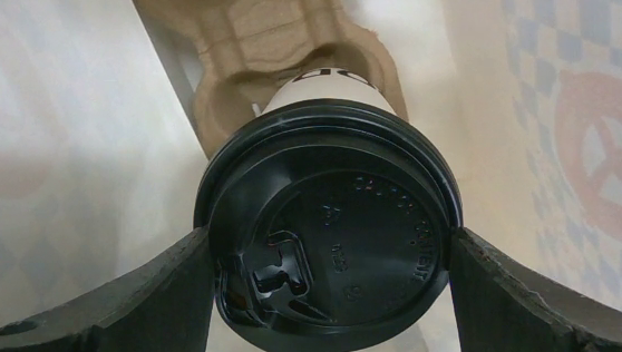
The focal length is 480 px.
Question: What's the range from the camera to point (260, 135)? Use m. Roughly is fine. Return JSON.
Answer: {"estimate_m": 0.14}

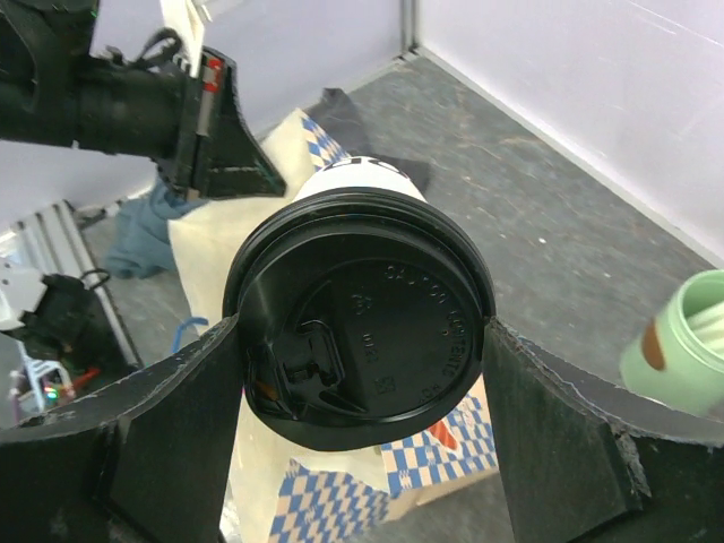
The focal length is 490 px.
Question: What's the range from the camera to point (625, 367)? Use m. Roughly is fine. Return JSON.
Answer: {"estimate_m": 0.57}

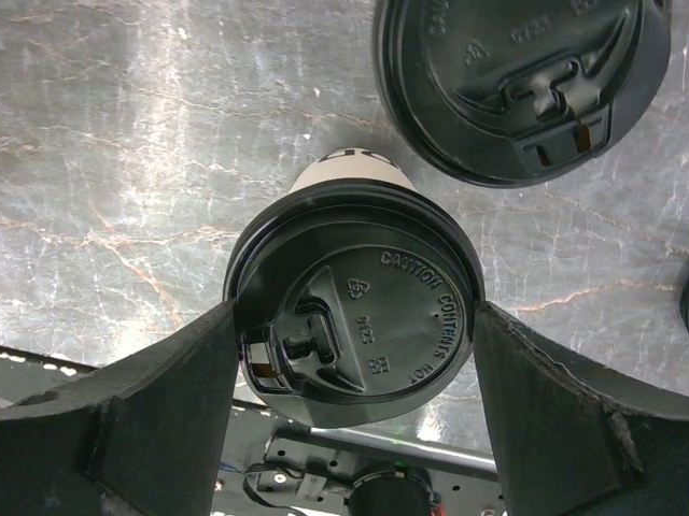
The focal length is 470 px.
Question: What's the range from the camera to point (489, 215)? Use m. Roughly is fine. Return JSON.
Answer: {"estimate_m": 0.28}

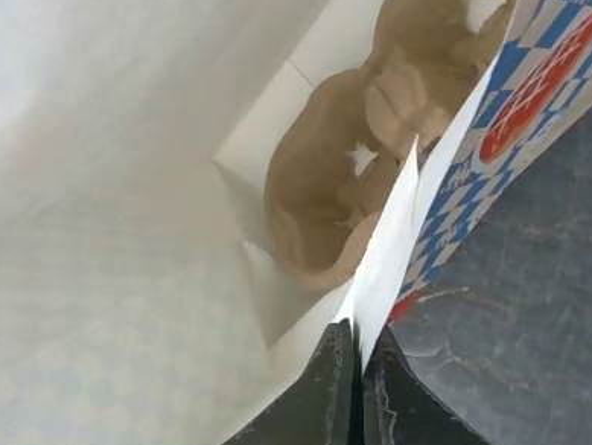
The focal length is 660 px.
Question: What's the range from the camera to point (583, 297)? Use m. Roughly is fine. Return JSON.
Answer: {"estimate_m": 0.35}

